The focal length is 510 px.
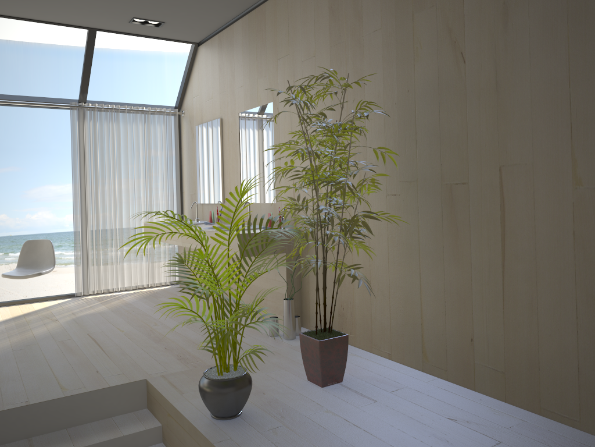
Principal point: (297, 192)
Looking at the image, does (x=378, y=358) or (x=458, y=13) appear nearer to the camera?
(x=458, y=13)

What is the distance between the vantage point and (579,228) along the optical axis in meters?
2.22

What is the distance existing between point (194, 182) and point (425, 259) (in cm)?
354

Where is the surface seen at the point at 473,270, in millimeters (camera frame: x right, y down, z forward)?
(920, 405, 2685)

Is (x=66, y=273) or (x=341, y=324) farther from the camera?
(x=66, y=273)

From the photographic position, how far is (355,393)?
107 inches

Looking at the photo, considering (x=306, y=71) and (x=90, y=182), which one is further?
(x=90, y=182)

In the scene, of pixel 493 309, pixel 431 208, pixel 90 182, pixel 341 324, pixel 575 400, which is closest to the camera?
pixel 575 400

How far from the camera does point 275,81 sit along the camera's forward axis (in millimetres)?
4346

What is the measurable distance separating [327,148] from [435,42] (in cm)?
84

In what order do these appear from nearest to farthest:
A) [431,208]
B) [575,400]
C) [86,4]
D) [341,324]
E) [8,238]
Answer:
[575,400] → [431,208] → [341,324] → [86,4] → [8,238]

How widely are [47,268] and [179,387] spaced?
281 cm

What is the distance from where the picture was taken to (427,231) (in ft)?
9.68

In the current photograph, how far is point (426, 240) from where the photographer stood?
296 centimetres

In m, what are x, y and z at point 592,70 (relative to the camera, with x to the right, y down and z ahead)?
(1.24, -0.51, 2.16)

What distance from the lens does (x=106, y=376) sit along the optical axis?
121 inches

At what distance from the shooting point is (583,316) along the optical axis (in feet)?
7.25

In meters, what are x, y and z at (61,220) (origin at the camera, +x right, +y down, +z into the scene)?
(-6.79, 0.80, 14.81)

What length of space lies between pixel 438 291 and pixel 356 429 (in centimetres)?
94

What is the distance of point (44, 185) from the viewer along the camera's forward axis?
14.6 meters

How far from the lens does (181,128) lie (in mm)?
6231

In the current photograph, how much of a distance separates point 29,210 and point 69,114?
2952mm

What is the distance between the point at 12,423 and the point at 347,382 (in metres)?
1.76
